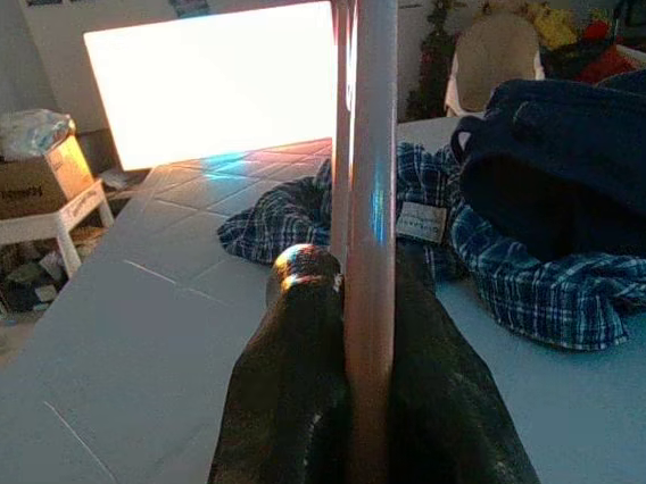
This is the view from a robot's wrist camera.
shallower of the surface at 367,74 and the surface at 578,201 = the surface at 367,74
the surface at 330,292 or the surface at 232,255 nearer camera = the surface at 330,292
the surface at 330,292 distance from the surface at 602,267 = 8.3 inches
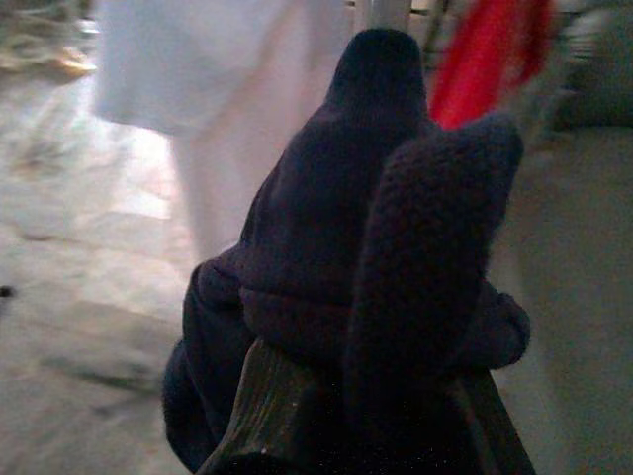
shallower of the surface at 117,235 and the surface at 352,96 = the surface at 352,96
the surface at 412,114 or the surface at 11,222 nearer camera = the surface at 412,114
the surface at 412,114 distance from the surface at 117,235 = 41.2 inches
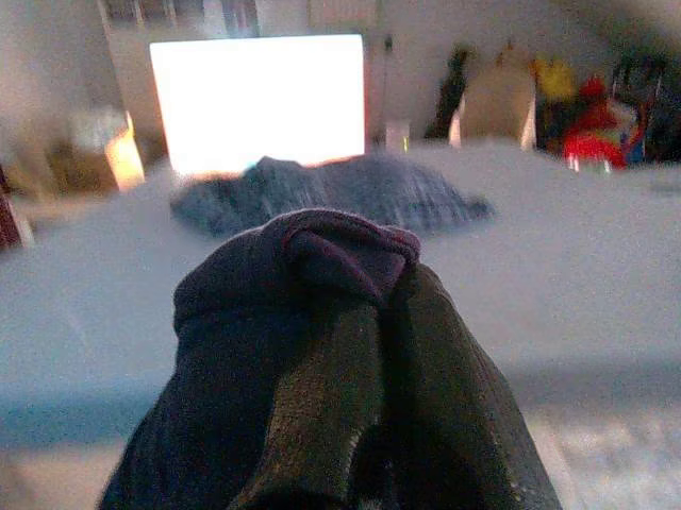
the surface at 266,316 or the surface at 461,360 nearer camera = the surface at 461,360
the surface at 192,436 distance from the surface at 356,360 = 1.6 inches
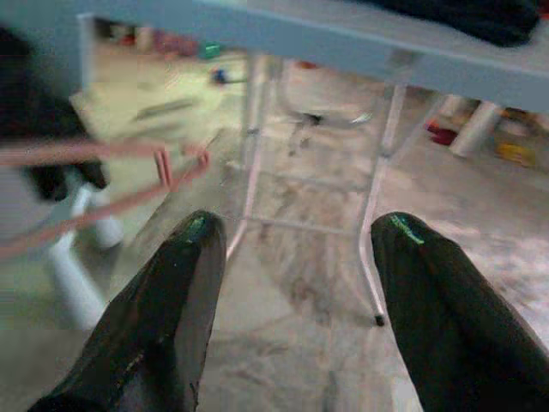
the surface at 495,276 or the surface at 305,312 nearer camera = the surface at 305,312
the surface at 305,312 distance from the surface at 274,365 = 6.5 inches
